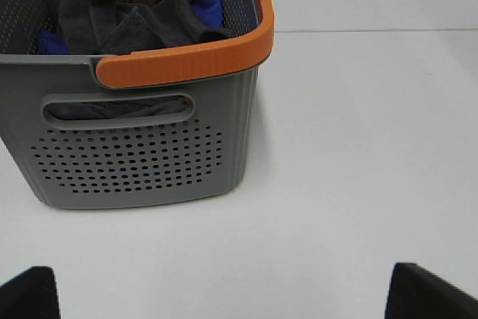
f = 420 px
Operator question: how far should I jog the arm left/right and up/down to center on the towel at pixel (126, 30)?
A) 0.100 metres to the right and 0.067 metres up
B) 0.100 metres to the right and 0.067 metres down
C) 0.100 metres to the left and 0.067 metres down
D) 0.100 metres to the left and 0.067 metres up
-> D
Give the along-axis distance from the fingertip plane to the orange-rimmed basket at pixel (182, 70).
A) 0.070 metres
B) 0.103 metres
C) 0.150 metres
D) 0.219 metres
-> D
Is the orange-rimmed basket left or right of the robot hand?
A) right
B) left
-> B
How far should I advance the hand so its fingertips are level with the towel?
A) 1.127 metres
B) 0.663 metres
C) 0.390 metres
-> C
